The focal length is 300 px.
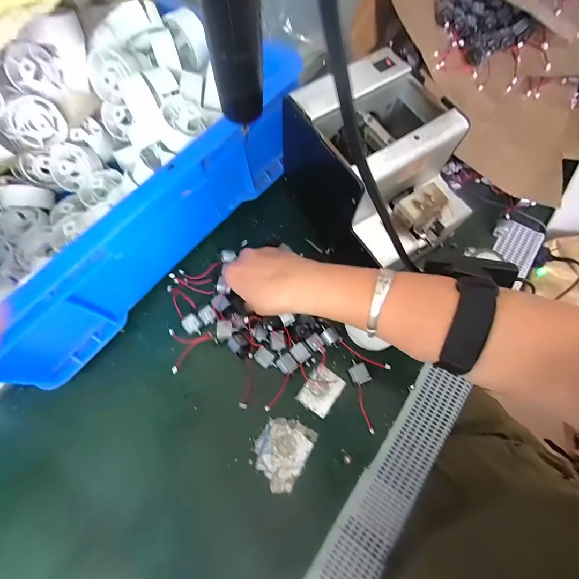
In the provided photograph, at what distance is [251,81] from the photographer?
214 millimetres

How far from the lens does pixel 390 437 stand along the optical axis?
316mm

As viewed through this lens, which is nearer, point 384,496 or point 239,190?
point 384,496

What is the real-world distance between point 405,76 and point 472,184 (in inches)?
6.57

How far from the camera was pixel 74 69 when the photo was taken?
1.143 feet

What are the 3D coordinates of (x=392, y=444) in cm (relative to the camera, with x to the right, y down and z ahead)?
(10.7, 16.0, 31.3)

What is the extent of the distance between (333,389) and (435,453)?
11.7 centimetres

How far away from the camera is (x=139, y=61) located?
0.343m

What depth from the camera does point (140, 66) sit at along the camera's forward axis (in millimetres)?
343

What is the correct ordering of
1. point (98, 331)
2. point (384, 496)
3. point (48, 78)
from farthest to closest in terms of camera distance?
point (48, 78) > point (98, 331) > point (384, 496)

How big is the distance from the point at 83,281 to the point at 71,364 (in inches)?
4.47

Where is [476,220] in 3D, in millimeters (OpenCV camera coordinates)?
(245, -90, 397)

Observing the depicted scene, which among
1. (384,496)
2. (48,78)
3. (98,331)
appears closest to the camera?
(384,496)

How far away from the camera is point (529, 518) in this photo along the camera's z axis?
6.92 inches

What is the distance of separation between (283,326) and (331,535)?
8.06 inches

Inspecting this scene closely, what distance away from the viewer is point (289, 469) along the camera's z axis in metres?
0.308

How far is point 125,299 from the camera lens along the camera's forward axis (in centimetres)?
33.1

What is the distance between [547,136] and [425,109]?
313 millimetres

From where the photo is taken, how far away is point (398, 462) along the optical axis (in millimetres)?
307

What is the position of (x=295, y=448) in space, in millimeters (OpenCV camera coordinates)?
(6, 164, 312)

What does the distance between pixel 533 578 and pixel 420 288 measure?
0.170 metres

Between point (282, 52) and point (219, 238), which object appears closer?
point (282, 52)
